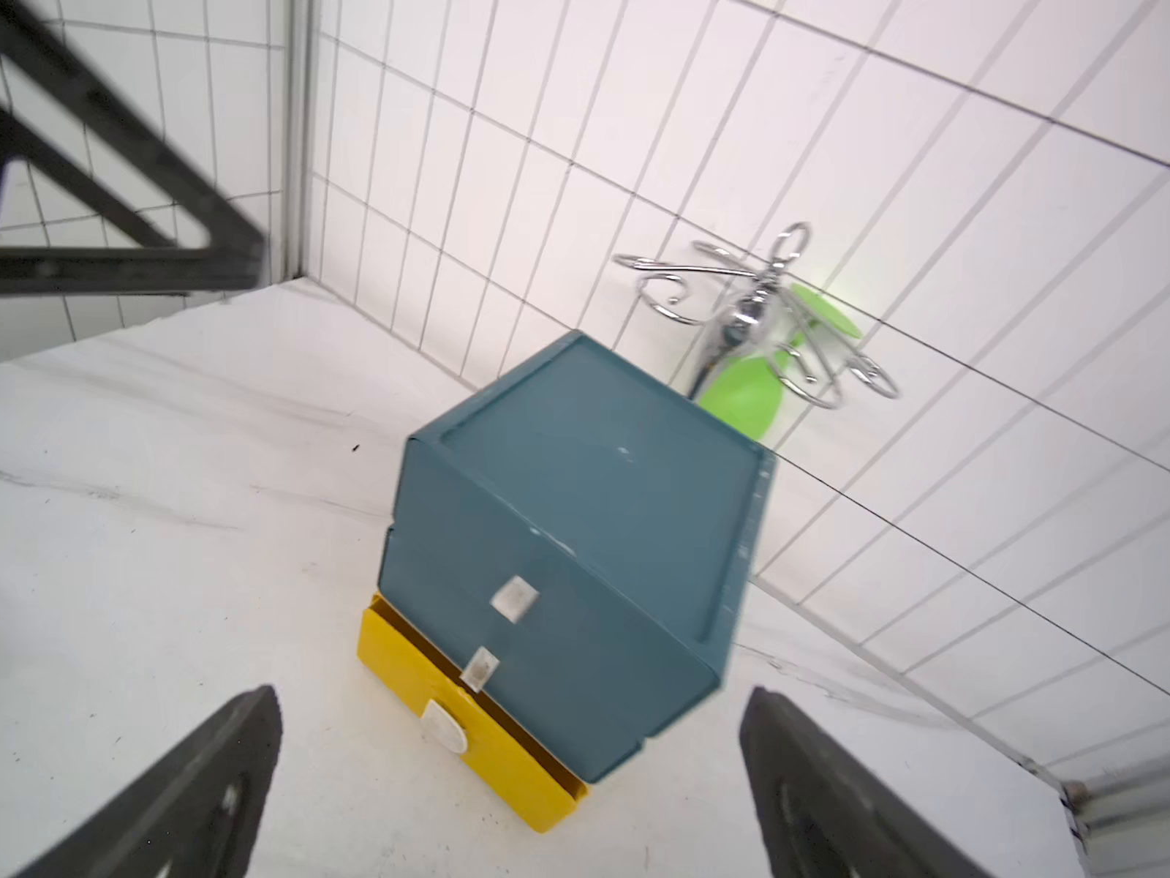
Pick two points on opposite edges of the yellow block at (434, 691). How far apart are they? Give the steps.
Real size ≈ 18.4 cm
Endpoints: (362, 625), (568, 814)
Size in the image = √((568 - 362)² + (814 - 625)²) = 280 px
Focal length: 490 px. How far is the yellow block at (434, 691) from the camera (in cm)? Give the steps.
Depth = focal length × real size / size in the image = 490 × 18.4 / 280 = 32.2 cm
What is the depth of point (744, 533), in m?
0.30
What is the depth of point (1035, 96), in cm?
34.5
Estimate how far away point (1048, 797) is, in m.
0.50
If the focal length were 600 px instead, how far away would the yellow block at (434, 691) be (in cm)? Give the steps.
Depth = focal length × real size / size in the image = 600 × 18.4 / 280 = 39.4 cm
